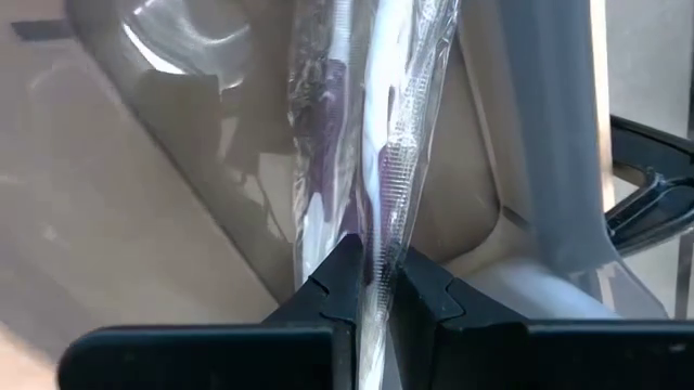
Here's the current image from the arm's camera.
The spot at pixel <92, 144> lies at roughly 12.8 cm from the camera.
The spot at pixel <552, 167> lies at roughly 14.6 cm from the camera.
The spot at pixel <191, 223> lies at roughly 14.9 cm from the camera.
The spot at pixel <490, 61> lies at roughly 13.4 cm from the camera.
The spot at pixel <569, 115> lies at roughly 13.1 cm from the camera.
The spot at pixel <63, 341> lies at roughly 16.2 cm from the camera.
